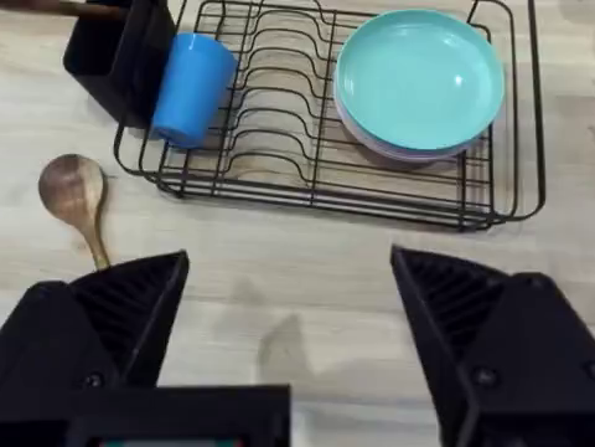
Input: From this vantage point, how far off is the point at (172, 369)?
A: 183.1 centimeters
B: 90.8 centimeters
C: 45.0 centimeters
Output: C
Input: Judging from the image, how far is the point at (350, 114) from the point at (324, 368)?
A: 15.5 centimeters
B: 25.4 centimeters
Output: B
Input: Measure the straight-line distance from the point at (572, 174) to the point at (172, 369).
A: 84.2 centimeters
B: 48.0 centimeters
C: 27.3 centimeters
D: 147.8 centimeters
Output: B
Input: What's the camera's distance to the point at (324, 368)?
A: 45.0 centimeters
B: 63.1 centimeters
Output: A
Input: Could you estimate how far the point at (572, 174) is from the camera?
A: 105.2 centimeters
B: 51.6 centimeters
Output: B
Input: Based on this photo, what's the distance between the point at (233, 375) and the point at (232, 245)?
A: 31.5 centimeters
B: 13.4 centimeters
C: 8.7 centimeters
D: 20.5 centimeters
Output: B
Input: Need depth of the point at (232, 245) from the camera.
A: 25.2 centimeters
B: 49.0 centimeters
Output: B
